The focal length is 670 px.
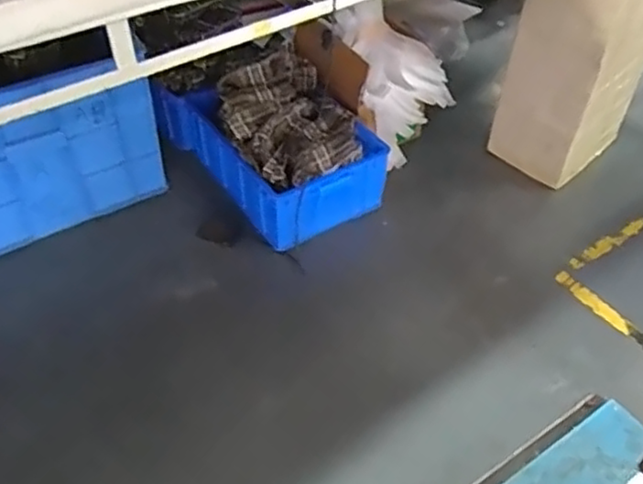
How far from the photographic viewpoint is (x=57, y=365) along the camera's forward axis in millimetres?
1584

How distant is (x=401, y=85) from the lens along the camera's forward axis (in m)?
1.726

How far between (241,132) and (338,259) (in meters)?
0.408

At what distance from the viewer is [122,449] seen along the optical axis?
1289 mm

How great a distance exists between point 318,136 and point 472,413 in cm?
74.0

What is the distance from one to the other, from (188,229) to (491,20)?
62.22 inches

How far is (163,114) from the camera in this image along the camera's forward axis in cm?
192.8

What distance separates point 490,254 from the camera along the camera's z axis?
1753 millimetres

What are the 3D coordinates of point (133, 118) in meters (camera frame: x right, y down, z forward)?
(-0.473, -0.309, 1.702)

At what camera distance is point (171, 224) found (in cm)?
178.8

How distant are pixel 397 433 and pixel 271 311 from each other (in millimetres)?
448

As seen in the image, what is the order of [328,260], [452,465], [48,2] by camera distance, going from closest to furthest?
[48,2] < [452,465] < [328,260]

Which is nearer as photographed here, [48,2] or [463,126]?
[48,2]

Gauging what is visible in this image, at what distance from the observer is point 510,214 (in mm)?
1789

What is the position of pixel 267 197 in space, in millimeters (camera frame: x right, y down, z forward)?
(-129, -107, 1625)

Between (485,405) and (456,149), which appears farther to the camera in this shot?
(456,149)

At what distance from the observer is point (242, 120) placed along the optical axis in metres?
1.629

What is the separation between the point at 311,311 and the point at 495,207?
588 millimetres

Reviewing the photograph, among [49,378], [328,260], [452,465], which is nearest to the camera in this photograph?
[452,465]

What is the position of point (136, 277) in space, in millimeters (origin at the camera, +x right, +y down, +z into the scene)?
(-473, 90, 1720)

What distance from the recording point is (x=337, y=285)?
170.2cm

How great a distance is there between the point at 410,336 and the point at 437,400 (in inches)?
14.15
